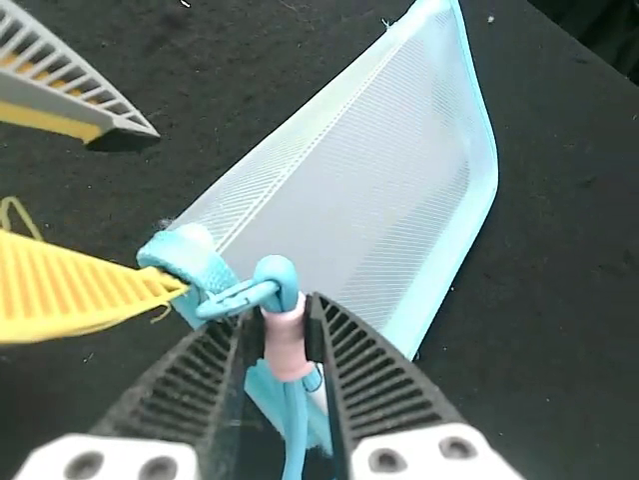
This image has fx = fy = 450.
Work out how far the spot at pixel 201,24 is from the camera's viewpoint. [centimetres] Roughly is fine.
30 centimetres.
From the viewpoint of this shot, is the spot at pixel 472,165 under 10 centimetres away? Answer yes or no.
No.
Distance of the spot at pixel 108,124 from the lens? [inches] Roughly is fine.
5 inches.
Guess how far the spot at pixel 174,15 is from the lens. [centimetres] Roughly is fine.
30 centimetres.
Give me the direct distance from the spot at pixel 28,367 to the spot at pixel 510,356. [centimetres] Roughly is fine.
23 centimetres.
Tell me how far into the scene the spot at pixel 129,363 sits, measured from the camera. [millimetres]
208 millimetres.
